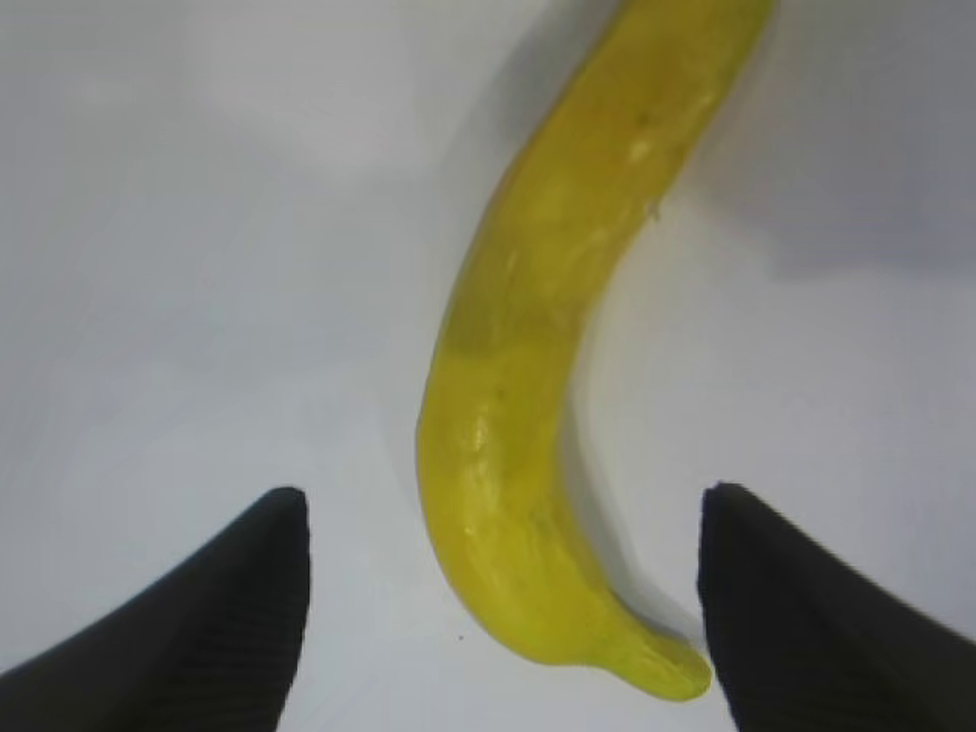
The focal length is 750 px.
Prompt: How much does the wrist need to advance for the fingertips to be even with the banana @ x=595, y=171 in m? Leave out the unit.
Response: 0.069

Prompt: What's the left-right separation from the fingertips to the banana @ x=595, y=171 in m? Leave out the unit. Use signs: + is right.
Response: 0.021

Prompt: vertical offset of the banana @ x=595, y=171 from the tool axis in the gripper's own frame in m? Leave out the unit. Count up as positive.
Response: 0.048

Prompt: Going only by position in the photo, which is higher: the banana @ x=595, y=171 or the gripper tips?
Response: the banana @ x=595, y=171

